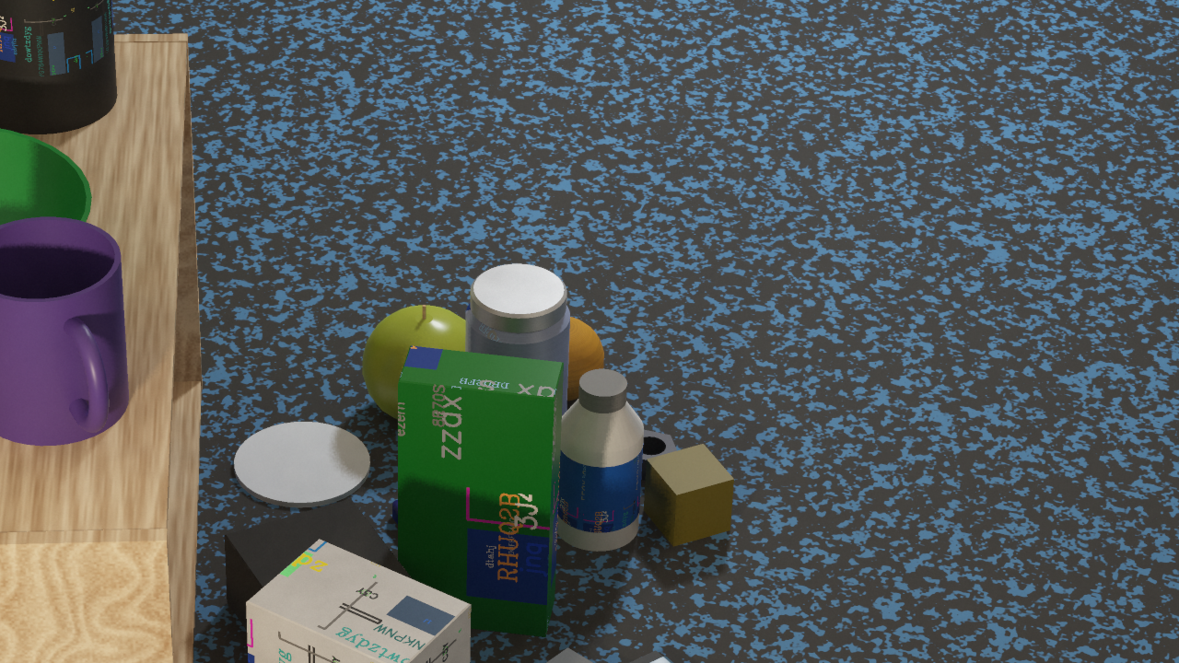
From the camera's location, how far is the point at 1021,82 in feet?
8.283

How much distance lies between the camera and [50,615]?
1584mm

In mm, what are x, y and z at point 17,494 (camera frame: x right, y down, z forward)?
(-289, 83, 1590)

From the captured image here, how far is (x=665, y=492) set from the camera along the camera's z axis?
2004 mm

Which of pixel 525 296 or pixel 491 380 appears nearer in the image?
pixel 491 380

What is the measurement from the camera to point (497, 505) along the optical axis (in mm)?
1880

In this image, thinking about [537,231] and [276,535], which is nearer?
[276,535]

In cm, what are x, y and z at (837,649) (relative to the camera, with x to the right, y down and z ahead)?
(15.3, 19.6, 193.4)

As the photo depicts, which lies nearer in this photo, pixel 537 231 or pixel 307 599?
pixel 307 599

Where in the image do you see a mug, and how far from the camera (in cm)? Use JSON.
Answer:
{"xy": [61, 335], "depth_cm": 158.9}

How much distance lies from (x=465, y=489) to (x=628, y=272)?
43.3 cm

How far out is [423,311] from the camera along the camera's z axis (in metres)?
2.077

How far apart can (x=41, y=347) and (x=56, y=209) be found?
0.606 ft

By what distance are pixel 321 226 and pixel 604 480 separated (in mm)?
431

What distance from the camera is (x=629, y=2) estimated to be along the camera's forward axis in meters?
2.612

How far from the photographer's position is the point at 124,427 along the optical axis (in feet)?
5.381

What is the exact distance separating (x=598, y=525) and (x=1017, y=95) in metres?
0.688

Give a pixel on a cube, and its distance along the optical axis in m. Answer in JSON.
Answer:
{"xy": [688, 494], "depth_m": 1.994}

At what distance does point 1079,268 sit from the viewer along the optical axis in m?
2.300
